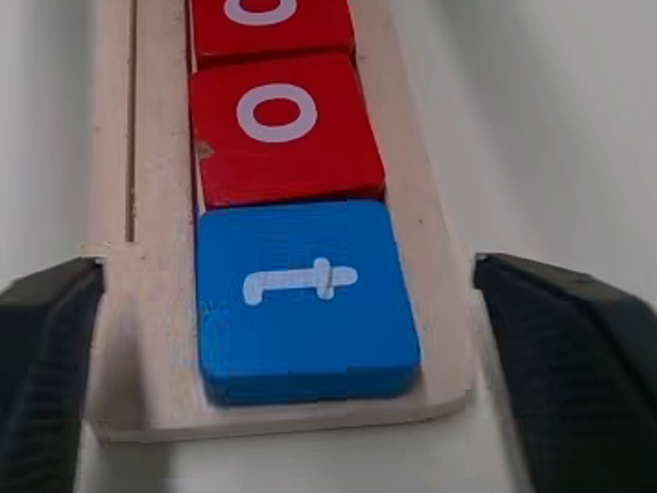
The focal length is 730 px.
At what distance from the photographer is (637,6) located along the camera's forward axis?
172 millimetres

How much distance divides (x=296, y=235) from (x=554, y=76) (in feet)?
0.255

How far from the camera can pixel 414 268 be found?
0.407 ft

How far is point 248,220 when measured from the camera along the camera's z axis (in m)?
0.116

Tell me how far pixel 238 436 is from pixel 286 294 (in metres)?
0.025

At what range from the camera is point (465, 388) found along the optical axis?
0.372ft

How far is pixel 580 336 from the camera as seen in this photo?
0.082 metres

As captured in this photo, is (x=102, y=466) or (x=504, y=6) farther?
(x=504, y=6)

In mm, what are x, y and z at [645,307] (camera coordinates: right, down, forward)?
(33, 6, 82)

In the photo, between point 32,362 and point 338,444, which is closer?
point 32,362

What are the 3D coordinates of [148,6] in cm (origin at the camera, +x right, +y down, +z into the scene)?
(-3.9, -5.2, 15.2)

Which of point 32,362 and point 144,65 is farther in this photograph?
point 144,65

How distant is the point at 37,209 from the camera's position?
135 mm

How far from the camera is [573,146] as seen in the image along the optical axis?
0.498ft

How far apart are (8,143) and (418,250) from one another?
85 mm

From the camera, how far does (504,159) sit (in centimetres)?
15.0

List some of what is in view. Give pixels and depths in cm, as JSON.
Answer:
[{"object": "wooden tray", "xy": [122, 47], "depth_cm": 14.7}]
